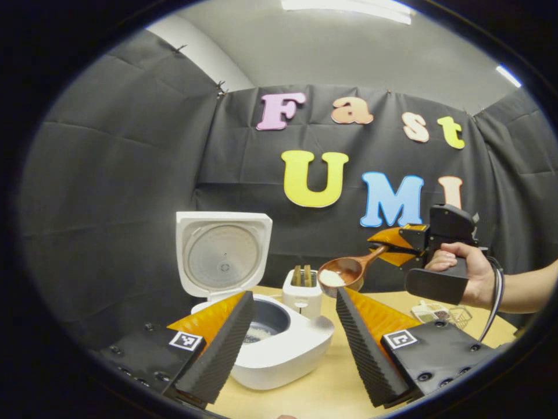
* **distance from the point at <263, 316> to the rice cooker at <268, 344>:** 22.5 cm
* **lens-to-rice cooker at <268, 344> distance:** 25.3 cm
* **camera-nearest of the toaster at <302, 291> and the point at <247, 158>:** The toaster at <302, 291>
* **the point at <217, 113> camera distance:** 108.0 cm
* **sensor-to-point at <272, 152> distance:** 98.7 cm
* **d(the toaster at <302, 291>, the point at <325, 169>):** 68.9 cm
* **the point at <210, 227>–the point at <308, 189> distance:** 64.1 cm
